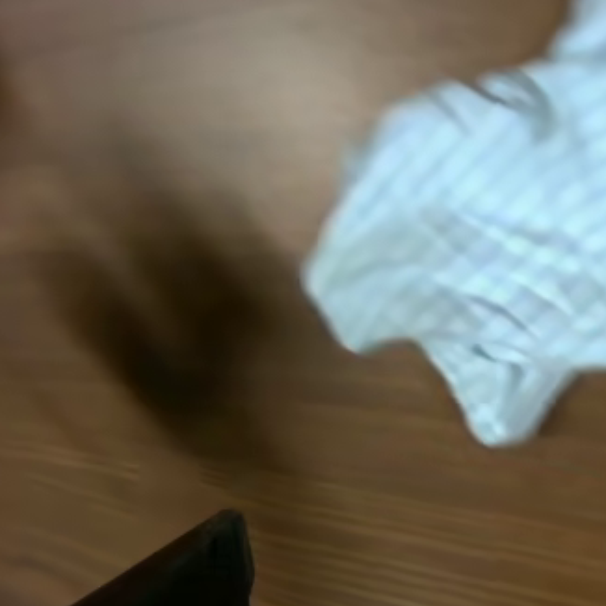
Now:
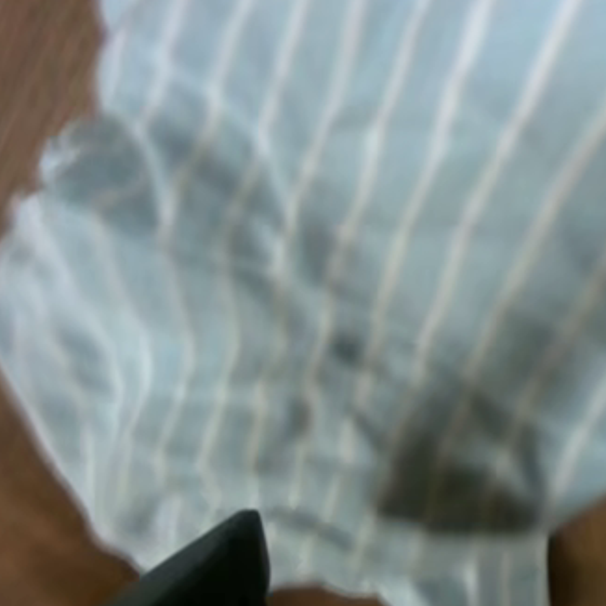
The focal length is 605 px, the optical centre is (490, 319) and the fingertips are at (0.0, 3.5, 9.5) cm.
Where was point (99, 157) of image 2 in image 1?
[530, 104]
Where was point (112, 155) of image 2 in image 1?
[534, 105]
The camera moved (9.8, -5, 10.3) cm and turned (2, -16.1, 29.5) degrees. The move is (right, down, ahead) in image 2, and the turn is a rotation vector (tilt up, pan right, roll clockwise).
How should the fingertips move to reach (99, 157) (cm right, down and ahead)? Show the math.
In image 1: (530, 104)
Lens distortion: small
With the camera's turn undone = (530, 104) rotated by (-2, 16.1, -29.5) degrees = (587, 85)
Shift in x = 587 - 99 = 488 px
Pixels from centre = 587 - 490 = 97 px
Depth = (focal length · move right - pixels from centre · move ahead) / shift = (605 · 9.8 - 97 · 10.3) / 488 = (5929 - 999.1) / 488 = 4929.9 / 488 = 10.1 cm
Right of the camera = (x - centre x) · depth / focal length = (99 - 490) · 10.1 / 605 = -6.5 cm
Down from the camera = (y - centre y) · depth / focal length = (157 - 319) · 10.1 / 605 = -2.7 cm
From the fingertips = (right, down, depth) - fingertips = (-6.5, -2.7, 10.1) - (0.0, 3.5, 9.5) = (-6.5, -6.2, 0.6) cm
Would the fingertips close on that exact spot? no
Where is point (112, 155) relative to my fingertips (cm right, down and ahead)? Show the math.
In image 1: (534, 105)
Lens distortion: small
With the camera's turn undone = (534, 105) rotated by (-2, 16.1, -29.5) degrees = (592, 84)
Shift in x = 592 - 112 = 480 px
Pixels from centre = 592 - 490 = 102 px
Depth = (focal length · move right - pixels from centre · move ahead) / shift = (605 · 9.8 - 102 · 10.3) / 480 = (5929 - 1050.6) / 480 = 4878.4 / 480 = 10.2 cm
Right of the camera = (x - centre x) · depth / focal length = (112 - 490) · 10.2 / 605 = -6.4 cm
Down from the camera = (y - centre y) · depth / focal length = (155 - 319) · 10.2 / 605 = -2.8 cm
From the fingertips = (right, down, depth) - fingertips = (-6.4, -2.8, 10.2) - (0.0, 3.5, 9.5) = (-6.4, -6.3, 0.7) cm
Would the fingertips close on that exact spot? no
